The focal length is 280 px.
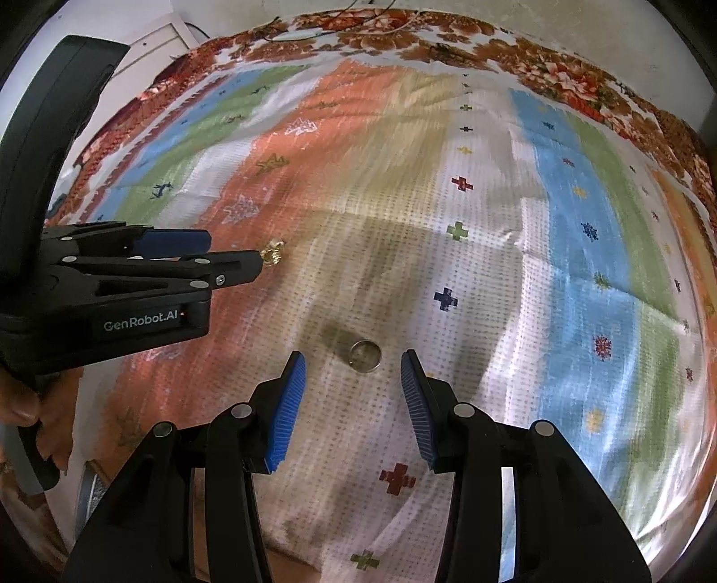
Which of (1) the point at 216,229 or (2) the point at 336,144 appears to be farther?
(2) the point at 336,144

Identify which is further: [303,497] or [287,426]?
[303,497]

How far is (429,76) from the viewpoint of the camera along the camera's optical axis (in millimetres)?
350

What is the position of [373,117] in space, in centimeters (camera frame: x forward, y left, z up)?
(28.8, -2.0, 21.6)

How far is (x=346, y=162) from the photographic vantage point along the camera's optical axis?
0.812ft

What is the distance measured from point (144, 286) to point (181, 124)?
0.485m

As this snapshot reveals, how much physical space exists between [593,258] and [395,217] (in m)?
0.190

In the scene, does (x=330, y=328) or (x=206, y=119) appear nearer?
(x=330, y=328)

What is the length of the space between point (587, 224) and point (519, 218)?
0.092 meters

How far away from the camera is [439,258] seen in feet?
0.621

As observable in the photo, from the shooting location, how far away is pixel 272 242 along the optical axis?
8.33 inches

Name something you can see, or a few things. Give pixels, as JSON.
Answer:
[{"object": "plain silver band ring", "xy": [365, 355]}]

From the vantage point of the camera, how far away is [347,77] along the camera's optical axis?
0.351 meters

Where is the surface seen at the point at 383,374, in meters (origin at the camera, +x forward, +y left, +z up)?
(0.160, -0.016, -0.048)

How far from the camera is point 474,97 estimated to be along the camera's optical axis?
311mm

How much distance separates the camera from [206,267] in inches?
4.14

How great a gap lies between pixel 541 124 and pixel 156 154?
23.92 inches

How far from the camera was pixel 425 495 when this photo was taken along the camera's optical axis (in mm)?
123
